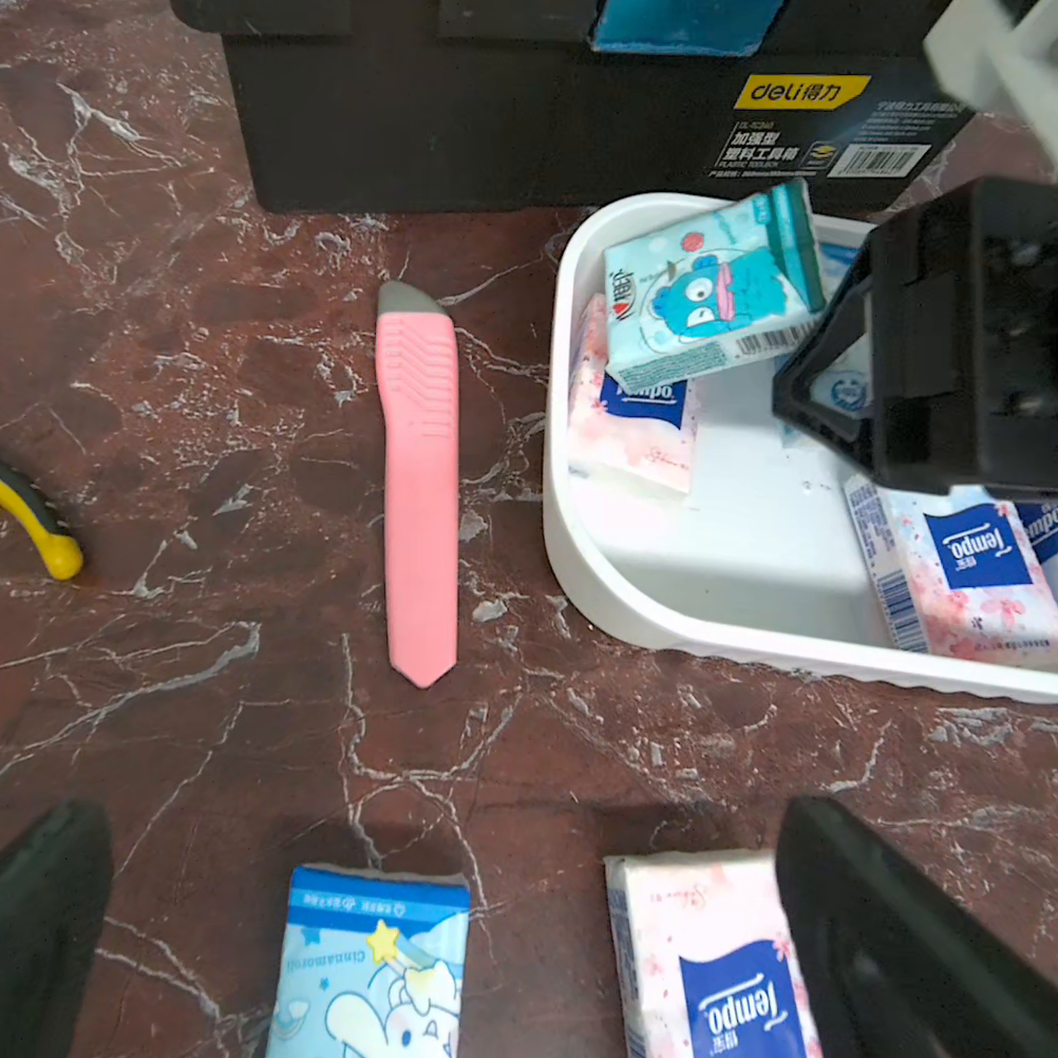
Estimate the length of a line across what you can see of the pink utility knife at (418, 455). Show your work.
Actual size ≈ 15.3 cm
Edges: (418, 289), (418, 686)
Size in pixels = 686 − 289 = 397 px
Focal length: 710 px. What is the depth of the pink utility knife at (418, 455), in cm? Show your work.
Depth = focal length × actual size ÷ size in pixels = 710 × 15.3 ÷ 397 = 27.4 cm
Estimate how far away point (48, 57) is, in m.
0.371
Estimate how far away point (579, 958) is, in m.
0.224
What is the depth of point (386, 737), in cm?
24.7
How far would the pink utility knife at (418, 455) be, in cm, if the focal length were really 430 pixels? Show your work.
Depth = focal length × actual size ÷ size in pixels = 430 × 15.3 ÷ 397 = 16.6 cm
